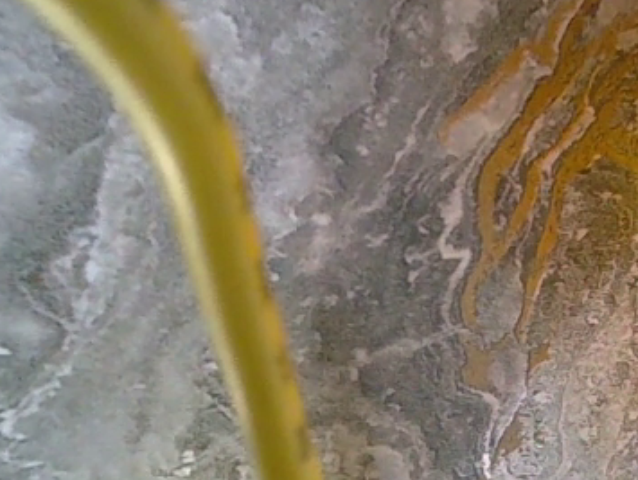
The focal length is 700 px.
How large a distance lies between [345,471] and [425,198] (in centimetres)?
3.6

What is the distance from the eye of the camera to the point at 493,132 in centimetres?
7.9

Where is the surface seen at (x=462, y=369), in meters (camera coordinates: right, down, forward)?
(0.019, 0.017, 0.089)

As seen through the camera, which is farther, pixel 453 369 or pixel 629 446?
pixel 629 446

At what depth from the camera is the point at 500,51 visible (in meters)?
0.076

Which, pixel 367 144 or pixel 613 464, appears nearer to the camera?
pixel 367 144

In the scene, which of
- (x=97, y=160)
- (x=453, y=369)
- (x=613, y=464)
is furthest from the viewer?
(x=613, y=464)

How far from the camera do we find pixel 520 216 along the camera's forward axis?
8.5 cm

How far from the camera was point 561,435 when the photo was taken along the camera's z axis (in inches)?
4.02

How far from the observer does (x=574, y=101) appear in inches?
3.23

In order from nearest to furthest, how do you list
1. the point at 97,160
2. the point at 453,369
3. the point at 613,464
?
the point at 97,160 → the point at 453,369 → the point at 613,464

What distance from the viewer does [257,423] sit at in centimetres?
7.8

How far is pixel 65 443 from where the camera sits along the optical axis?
71 mm

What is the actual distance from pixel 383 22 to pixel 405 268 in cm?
2.7

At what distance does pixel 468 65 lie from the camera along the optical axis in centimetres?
7.5

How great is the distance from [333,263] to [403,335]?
0.014 metres

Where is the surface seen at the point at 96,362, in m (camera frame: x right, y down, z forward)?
(-0.022, 0.012, 0.069)

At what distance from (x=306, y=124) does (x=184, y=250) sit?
1.7cm

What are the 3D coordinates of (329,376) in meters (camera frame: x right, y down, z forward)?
(0.001, 0.016, 0.081)

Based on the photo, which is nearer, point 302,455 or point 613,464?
point 302,455

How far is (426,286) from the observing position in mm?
82
